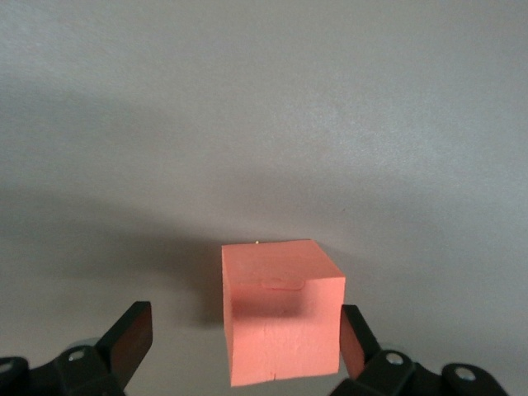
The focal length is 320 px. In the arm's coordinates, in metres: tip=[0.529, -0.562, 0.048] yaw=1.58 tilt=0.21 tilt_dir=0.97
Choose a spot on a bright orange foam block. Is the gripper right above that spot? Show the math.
Bright orange foam block: pixel (283, 286)
Where the gripper would land: (246, 322)
Offset right in the picture ≈ 0.018 m
Offset up in the picture ≈ 0.021 m
Picture right, in the arm's axes = (cos(yaw), sin(yaw)) = (cos(1.58), sin(1.58)) = (-0.009, 1.000)
Picture up, in the arm's axes = (-sin(yaw), cos(yaw)) = (-1.000, -0.009)
Move = offset right × picture right + offset up × picture up = 0.018 × (-0.009, 1.000) + 0.021 × (-1.000, -0.009) = (-0.021, 0.018) m
New position = tip + move = (0.529, -0.562) + (-0.021, 0.018) = (0.508, -0.544) m
Distance to move = √((-0.021)² + 0.018²) = 0.028 m
Lined up (within 0.02 m)? 0.028 ≥ 0.02, so no
